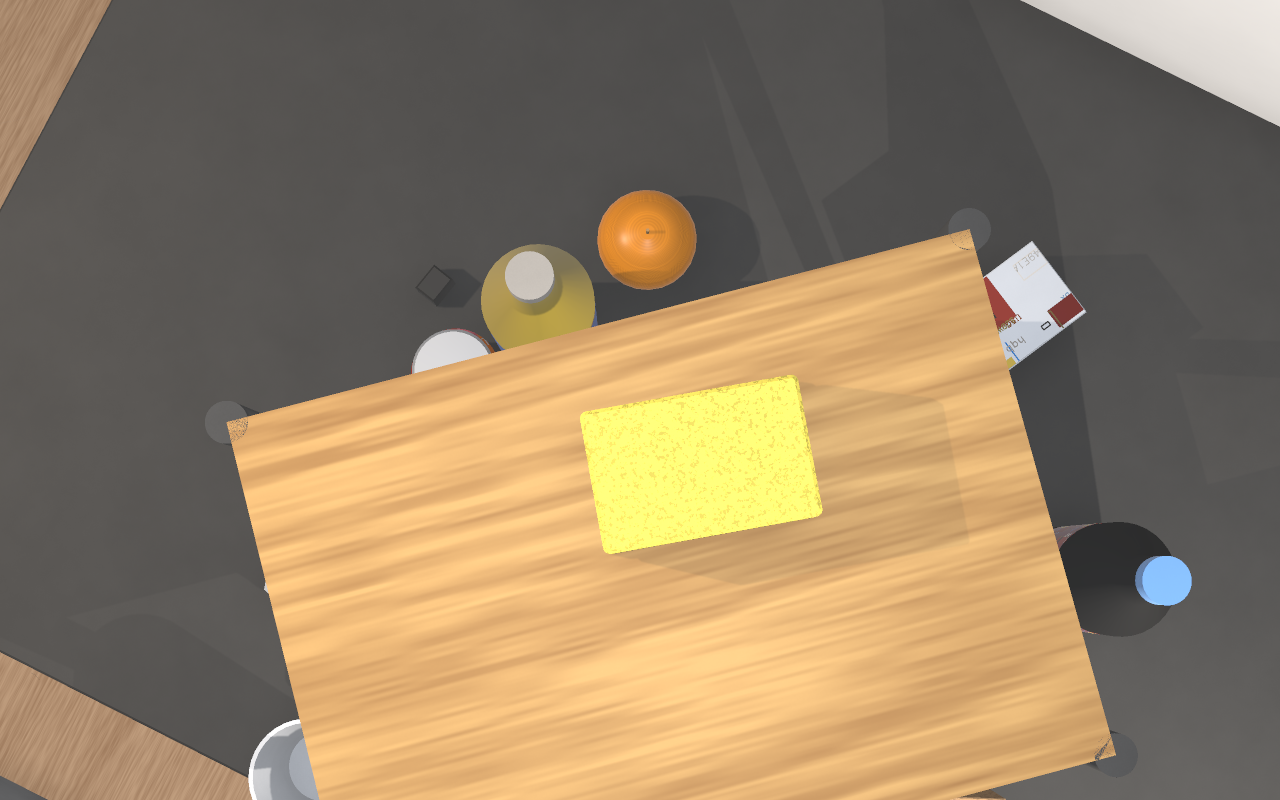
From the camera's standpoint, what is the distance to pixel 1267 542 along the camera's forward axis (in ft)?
4.953

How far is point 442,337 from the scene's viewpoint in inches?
55.76

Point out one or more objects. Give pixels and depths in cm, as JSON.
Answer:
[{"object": "sponge", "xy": [700, 464], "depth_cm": 95.9}]

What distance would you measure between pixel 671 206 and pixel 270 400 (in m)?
0.339

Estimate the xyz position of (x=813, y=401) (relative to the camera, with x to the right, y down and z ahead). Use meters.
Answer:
(0.086, 0.001, 0.993)

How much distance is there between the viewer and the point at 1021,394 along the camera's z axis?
1518 millimetres

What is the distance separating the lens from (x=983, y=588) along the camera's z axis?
0.986 meters

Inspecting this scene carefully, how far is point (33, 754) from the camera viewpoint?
7.255 feet

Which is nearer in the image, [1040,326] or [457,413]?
[457,413]

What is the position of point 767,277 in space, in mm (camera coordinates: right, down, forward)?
(98, -94, 1524)

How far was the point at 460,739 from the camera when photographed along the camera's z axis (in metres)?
0.978

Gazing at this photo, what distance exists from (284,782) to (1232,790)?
0.707 m

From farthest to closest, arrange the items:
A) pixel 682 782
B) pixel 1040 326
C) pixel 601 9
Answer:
pixel 601 9, pixel 1040 326, pixel 682 782

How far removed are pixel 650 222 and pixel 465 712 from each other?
56.4 cm

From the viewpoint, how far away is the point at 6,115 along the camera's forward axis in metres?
2.270

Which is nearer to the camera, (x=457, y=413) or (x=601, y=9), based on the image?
(x=457, y=413)

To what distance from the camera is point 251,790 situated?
1.407m

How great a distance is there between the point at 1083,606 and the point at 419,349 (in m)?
0.492
